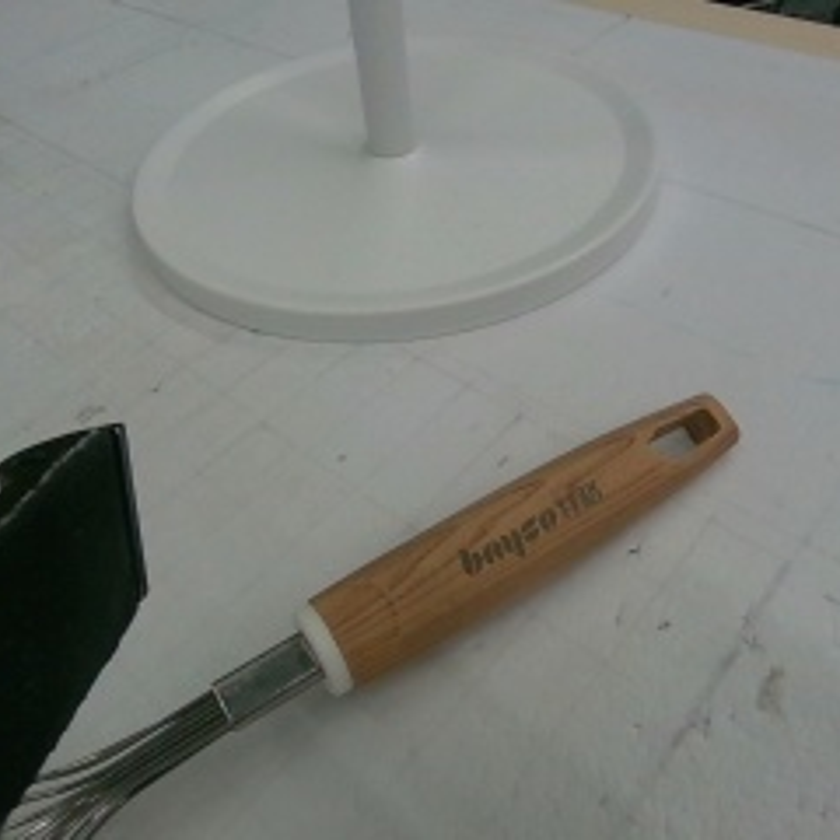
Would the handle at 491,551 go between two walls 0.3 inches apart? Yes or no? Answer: No.
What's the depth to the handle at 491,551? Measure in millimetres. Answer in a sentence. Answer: From where the picture was taken, the handle at 491,551 is about 165 millimetres away.
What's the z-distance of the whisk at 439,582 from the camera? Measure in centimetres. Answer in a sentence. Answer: The whisk at 439,582 lies at roughly 16.0 centimetres from the camera.
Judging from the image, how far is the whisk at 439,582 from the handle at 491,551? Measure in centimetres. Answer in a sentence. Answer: The distance of the whisk at 439,582 from the handle at 491,551 is about 1.4 centimetres.
